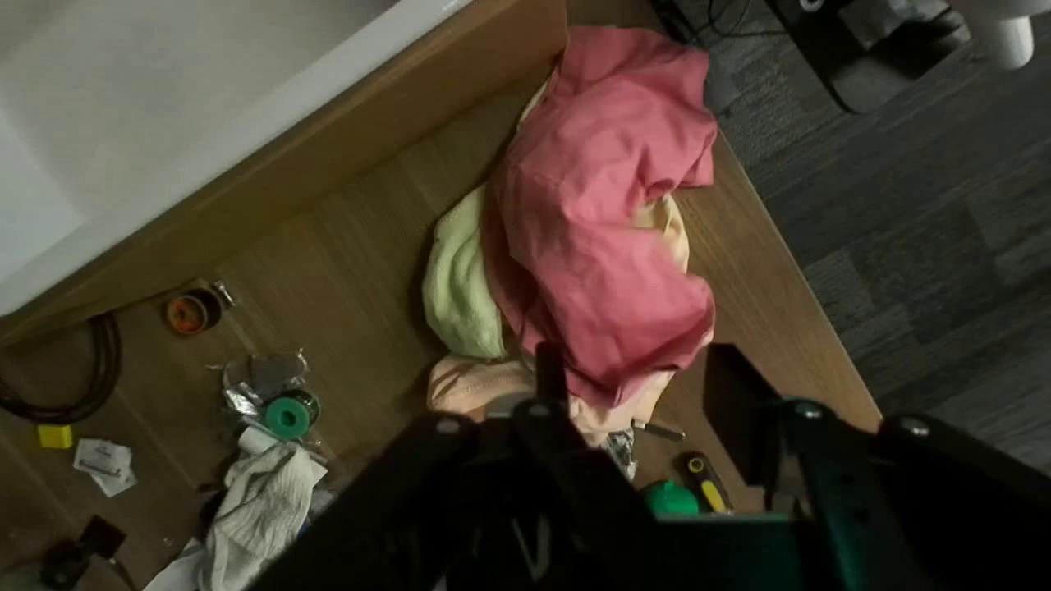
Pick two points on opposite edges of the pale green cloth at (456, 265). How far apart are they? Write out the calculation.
Actual span ≈ 14.6 cm
Endpoints: (449, 211), (468, 355)
Span in pixels = √((468 - 449)² + (355 - 211)²) = 145 px
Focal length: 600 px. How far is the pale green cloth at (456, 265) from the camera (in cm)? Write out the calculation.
Depth = focal length × actual span / span in pixels = 600 × 14.6 / 145 = 60.4 cm
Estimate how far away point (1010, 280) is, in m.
1.335
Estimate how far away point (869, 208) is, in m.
1.326
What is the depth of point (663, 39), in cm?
57.3
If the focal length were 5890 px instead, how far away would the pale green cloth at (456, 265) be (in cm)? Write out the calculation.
Depth = focal length × actual span / span in pixels = 5890 × 14.6 / 145 = 593.1 cm
